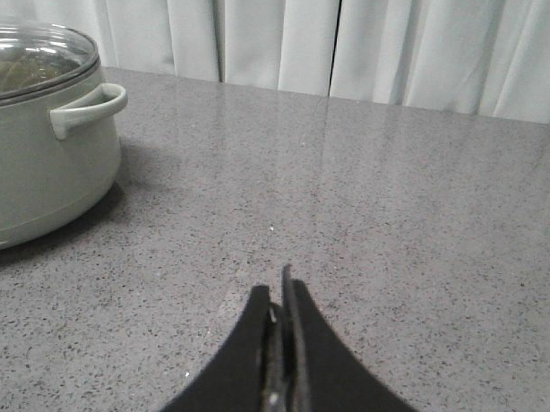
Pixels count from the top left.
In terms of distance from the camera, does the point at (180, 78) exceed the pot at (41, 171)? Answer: yes
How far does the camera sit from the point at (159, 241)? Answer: It's about 40.8 centimetres away.
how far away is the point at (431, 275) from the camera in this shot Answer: Its depth is about 39.0 centimetres.
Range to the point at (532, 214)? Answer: 48.3 centimetres, roughly.
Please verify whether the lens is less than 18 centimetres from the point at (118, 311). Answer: no
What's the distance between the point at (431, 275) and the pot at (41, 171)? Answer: The distance is about 33.7 centimetres.
